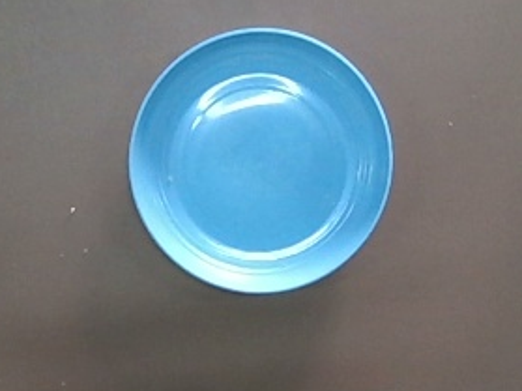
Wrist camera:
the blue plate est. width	20 cm
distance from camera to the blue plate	56 cm
